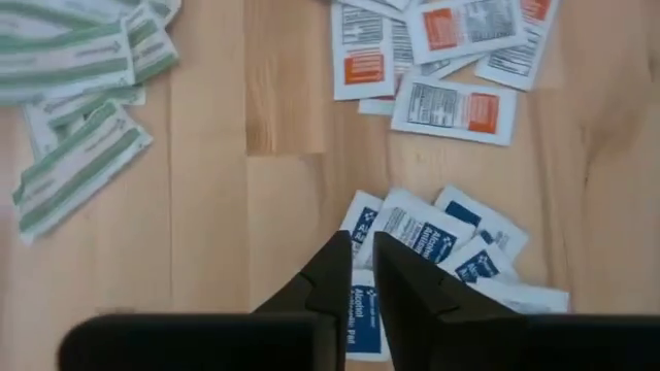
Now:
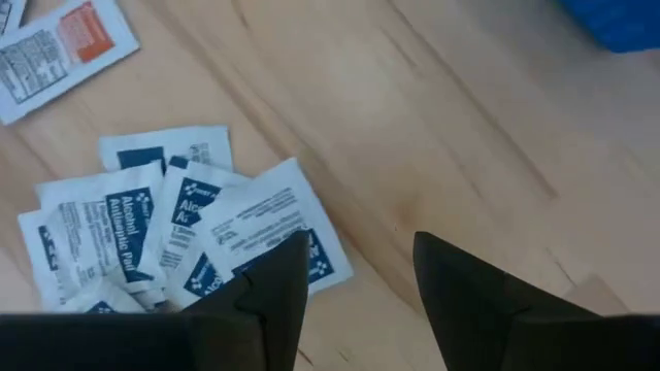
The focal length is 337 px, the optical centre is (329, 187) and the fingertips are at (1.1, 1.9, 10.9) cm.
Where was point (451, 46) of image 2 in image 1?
out of view
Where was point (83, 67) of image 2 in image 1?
[465, 131]
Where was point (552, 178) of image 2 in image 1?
out of view
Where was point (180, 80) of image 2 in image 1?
[519, 185]
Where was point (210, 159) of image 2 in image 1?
[505, 248]
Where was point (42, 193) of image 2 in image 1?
[392, 192]
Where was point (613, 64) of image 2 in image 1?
out of view
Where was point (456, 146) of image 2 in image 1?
out of view
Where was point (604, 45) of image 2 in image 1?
out of view
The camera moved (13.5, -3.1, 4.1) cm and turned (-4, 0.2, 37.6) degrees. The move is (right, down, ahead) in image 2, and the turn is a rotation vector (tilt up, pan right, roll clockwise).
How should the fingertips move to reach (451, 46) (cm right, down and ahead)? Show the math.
Same point in image 1: out of view, so can't triangulate
Depth ≈ 12.6 cm
Right of the camera = (x - centre x) · depth / focal length = (451 - 329) · 12.6 / 337 = 4.6 cm
Down from the camera = (y - centre y) · depth / focal length = (46 - 187) · 12.6 / 337 = -5.3 cm
From the fingertips = (right, down, depth) - fingertips = (4.6, -5.3, 12.6) - (1.1, 1.9, 10.9) = (3.5, -7.2, 1.7) cm
Between the fingers? no
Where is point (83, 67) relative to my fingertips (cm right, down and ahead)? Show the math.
Same point in image 1: (465, 131)
Lens distortion: small
Corrected for the turn = (465, 131) rotated by (4, -0.2, -37.6) degrees = (395, 35)
Shift in x = 395 - 83 = 312 px
Pixels from centre = 395 - 329 = 66 px
Depth = (focal length · move right - pixels from centre · move ahead) / shift = (337 · 13.5 - 66 · 4.1) / 312 = (4549.5 - 270.6) / 312 = 4278.9 / 312 = 13.7 cm
Right of the camera ≈ -10.2 cm
Down from the camera ≈ -5.0 cm
From the fingertips = (right, down, depth) - fingertips = (-10.2, -5.0, 13.7) - (1.1, 1.9, 10.9) = (-11.3, -6.9, 2.8) cm
Between the fingers? no
